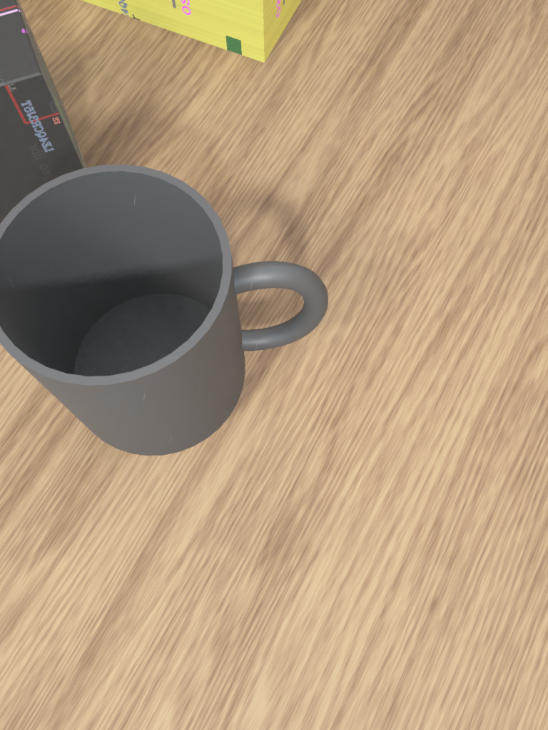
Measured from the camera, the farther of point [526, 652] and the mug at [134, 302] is the mug at [134, 302].
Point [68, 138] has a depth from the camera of 292 millimetres.
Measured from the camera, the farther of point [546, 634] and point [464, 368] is point [464, 368].
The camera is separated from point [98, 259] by 275 millimetres.
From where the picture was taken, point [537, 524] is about 281 millimetres away.
